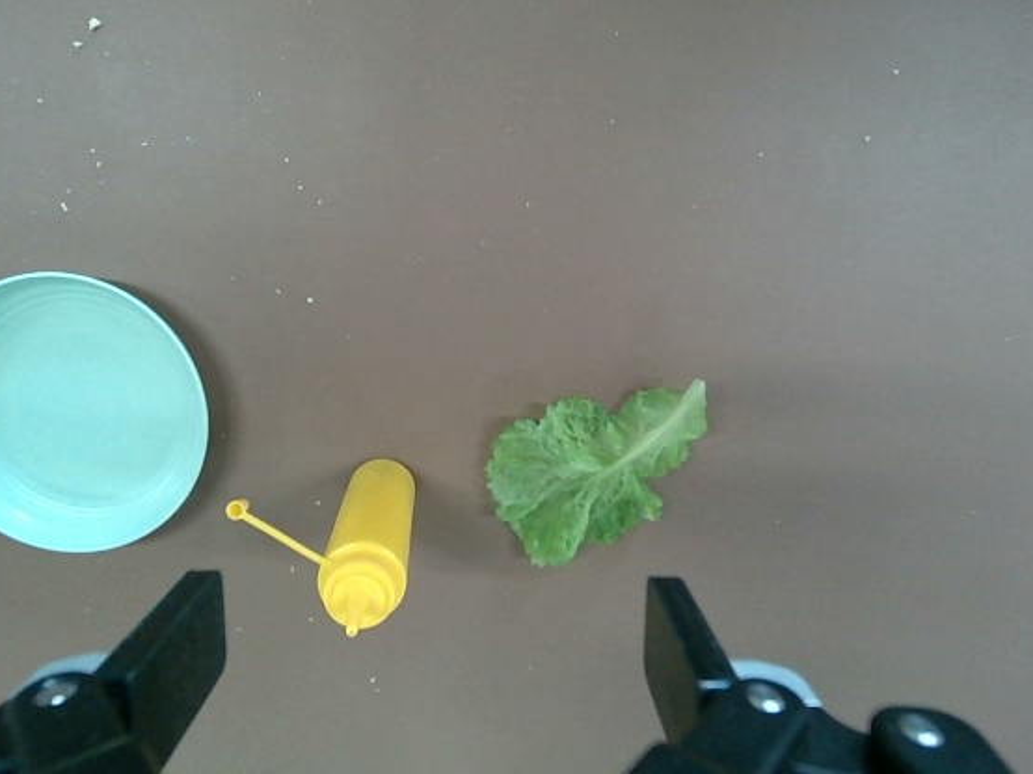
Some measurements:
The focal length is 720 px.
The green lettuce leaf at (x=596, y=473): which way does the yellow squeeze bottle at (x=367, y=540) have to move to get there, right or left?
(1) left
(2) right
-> (2) right
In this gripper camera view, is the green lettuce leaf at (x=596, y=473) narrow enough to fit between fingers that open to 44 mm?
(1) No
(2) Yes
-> (1) No
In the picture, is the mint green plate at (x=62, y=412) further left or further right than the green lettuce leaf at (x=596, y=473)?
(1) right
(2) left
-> (2) left
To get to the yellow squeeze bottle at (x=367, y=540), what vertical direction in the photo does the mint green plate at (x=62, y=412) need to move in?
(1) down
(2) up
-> (1) down
